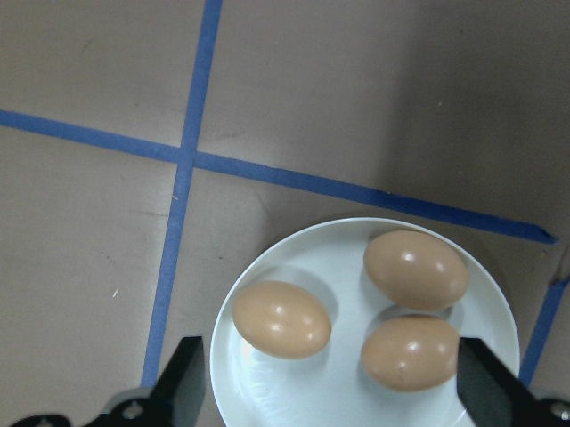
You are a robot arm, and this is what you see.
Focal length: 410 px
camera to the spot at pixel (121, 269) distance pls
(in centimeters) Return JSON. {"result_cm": 26.3}
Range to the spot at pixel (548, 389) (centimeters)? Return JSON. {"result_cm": 26.3}
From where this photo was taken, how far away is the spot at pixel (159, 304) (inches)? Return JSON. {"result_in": 10.5}
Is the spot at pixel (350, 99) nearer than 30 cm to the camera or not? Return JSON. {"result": true}
